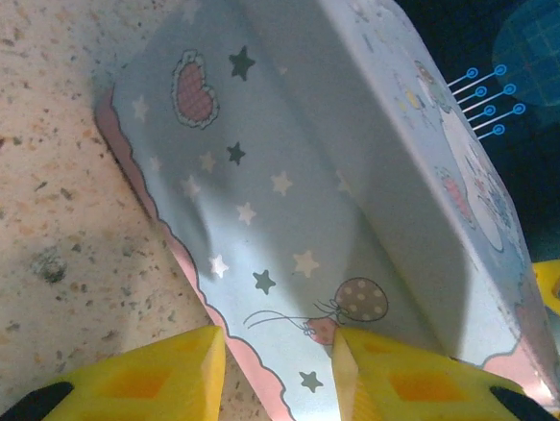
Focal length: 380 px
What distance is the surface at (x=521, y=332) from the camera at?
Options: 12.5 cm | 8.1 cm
8.1 cm
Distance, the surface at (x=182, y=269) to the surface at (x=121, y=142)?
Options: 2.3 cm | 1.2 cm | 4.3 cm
4.3 cm
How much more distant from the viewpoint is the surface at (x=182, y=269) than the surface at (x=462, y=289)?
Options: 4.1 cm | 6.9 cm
4.1 cm
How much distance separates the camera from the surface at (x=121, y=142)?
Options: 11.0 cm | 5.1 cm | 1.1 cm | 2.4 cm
11.0 cm
